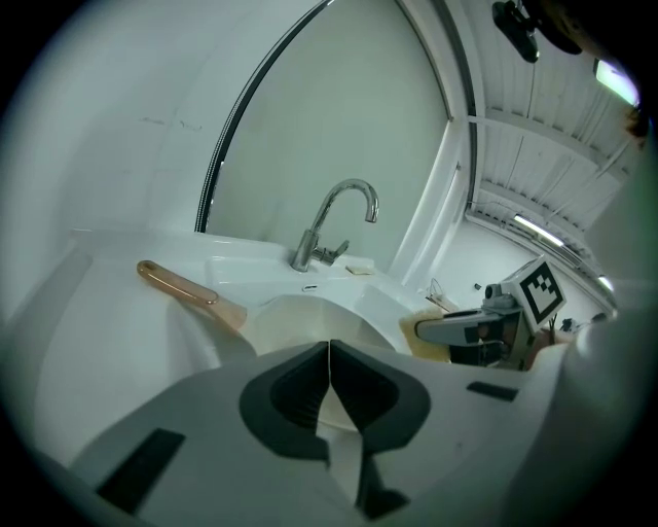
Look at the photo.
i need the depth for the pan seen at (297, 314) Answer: About 354 mm
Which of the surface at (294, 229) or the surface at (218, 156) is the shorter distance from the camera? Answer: The surface at (218, 156)
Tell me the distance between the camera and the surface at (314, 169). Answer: About 513 mm
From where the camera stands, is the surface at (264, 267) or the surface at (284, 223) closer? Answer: The surface at (264, 267)
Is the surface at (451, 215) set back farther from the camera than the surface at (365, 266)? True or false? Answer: True
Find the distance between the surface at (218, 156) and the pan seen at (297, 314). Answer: About 452 mm
